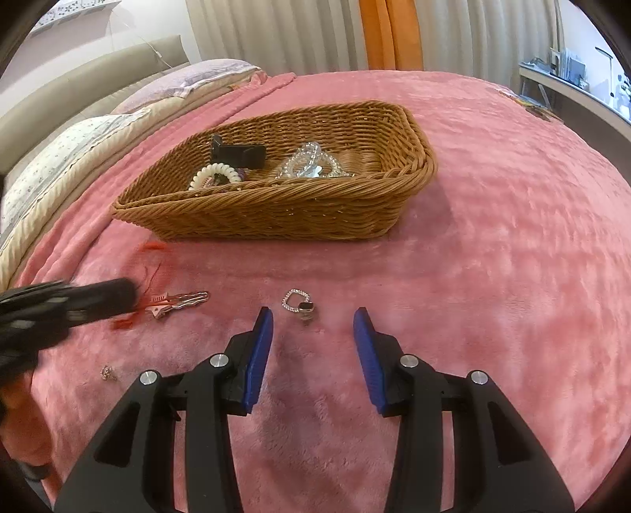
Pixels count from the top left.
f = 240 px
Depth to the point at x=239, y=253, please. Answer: 7.2 inches
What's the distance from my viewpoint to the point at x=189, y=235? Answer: 7.9 inches
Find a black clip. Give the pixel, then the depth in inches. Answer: x=236, y=151, 8.2 inches
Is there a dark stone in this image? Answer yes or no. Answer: yes
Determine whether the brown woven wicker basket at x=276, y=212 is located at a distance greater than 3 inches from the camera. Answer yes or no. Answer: yes
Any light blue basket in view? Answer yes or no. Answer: no
